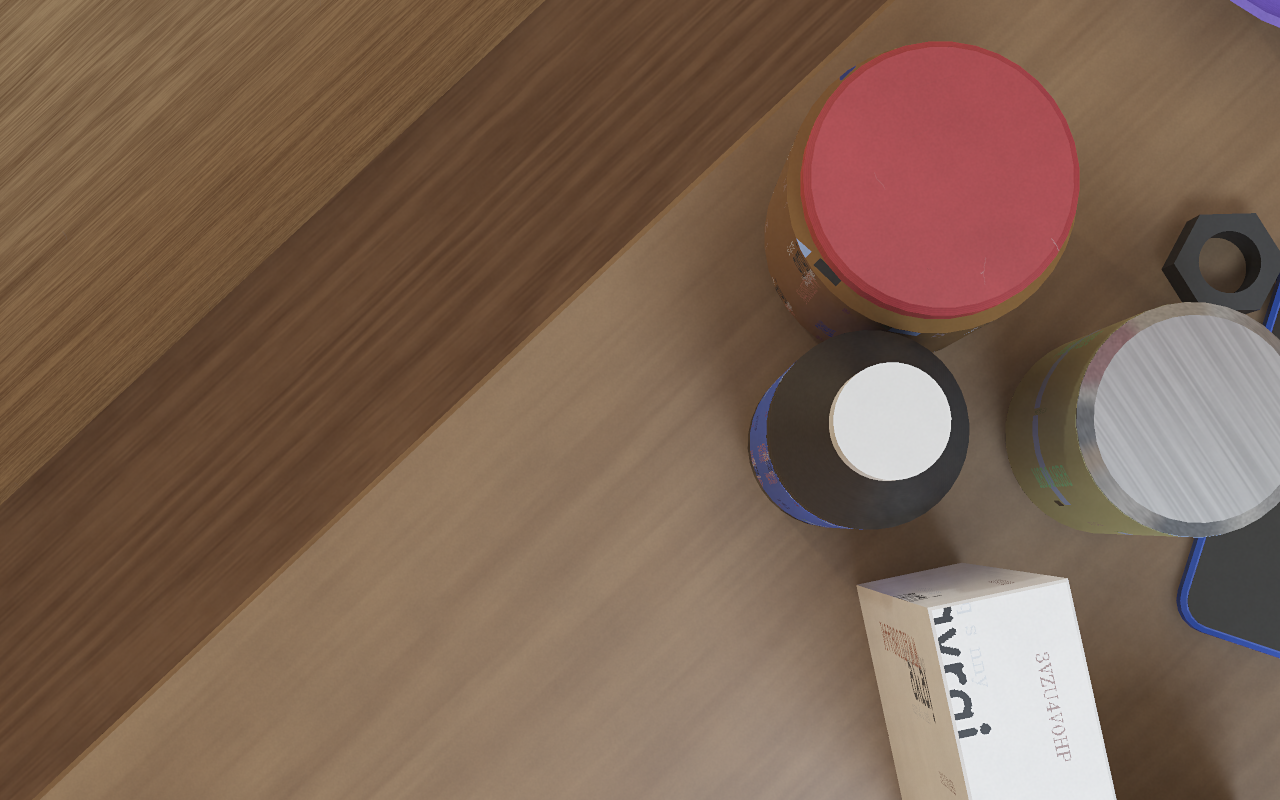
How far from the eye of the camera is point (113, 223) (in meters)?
1.21

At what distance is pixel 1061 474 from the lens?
61.9cm

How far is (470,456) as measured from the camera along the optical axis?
2.294 feet

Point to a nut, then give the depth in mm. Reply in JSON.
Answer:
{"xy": [1247, 242], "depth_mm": 691}

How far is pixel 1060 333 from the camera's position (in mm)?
702

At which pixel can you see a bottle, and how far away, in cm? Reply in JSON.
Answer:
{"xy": [860, 433], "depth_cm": 52.8}

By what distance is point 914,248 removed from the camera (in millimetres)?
570

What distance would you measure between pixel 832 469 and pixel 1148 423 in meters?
0.09

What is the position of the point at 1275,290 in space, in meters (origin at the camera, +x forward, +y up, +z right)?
(0.698, 0.037, 0.213)

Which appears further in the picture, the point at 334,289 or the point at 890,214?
the point at 334,289

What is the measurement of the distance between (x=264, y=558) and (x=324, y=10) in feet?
1.67

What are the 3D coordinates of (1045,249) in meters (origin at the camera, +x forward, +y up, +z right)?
(0.570, 0.041, 0.111)

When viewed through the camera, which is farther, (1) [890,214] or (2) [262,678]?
(2) [262,678]

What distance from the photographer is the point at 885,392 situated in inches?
20.81

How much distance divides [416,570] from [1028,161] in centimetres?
25.3

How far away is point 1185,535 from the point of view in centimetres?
58.0

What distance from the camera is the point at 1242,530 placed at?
2.263 feet

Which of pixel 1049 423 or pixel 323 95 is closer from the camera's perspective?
pixel 1049 423

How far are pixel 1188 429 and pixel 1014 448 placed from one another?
107 millimetres
